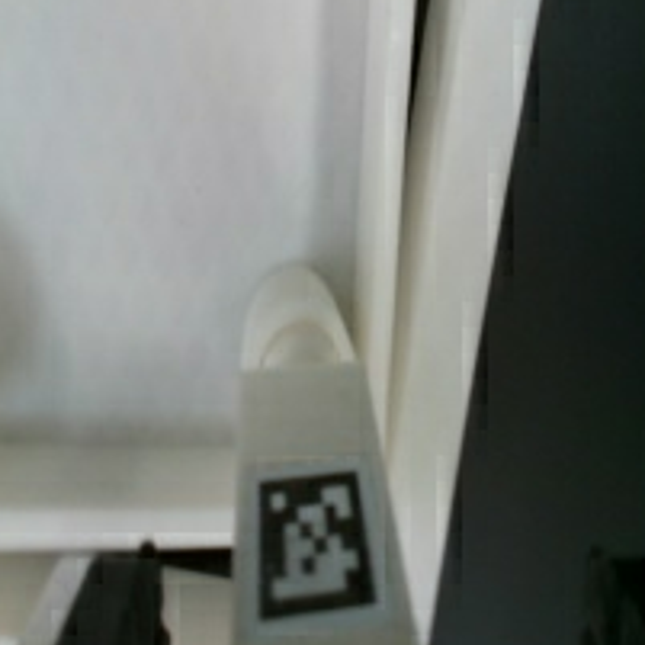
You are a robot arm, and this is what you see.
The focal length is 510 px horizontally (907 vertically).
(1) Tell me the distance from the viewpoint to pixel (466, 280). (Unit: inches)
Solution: 6 in.
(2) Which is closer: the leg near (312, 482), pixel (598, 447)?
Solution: The leg near (312, 482).
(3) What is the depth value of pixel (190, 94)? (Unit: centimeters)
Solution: 15 cm.
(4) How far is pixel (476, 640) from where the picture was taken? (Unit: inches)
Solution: 8 in.
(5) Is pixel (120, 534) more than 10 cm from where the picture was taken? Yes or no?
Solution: Yes.
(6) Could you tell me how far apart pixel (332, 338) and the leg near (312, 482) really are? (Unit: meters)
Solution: 0.04 m.
